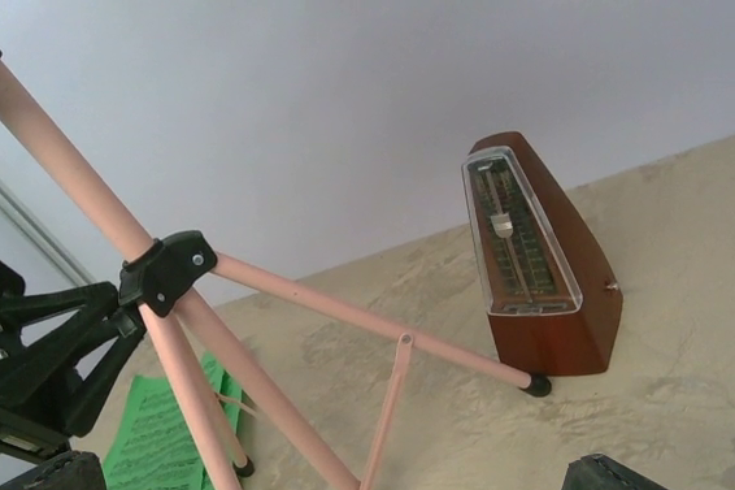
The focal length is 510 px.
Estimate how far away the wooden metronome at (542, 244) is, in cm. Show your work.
True size: about 20.2 cm
Opposite edges: (521, 134), (569, 375)
Apparent size = sqrt((569 - 521)^2 + (375 - 134)^2) = 246 px
Distance from the camera = focal length * true size / apparent size = 510 * 20.2 / 246 = 41.9 cm
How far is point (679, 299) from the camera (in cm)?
43.2
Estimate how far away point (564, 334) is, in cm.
40.9
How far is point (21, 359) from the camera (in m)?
0.261
